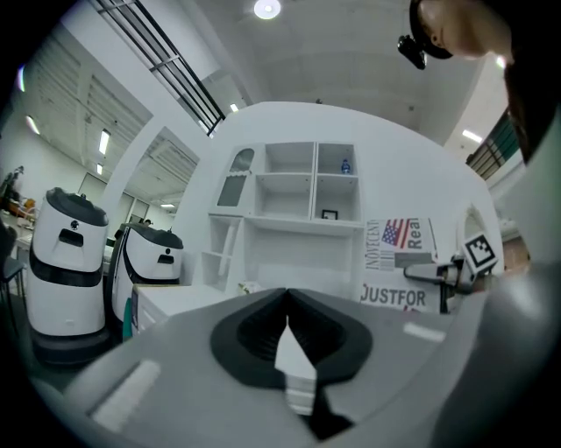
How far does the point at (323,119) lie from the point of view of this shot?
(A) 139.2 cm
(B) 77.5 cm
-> A
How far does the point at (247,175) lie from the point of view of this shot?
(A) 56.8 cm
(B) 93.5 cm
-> B
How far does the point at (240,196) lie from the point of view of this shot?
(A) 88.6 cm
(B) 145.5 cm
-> A
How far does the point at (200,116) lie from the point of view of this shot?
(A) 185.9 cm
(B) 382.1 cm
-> A
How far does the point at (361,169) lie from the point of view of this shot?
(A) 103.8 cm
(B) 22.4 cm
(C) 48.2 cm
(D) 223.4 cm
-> A
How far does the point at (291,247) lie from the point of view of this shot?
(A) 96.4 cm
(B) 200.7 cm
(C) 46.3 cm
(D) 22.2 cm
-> A
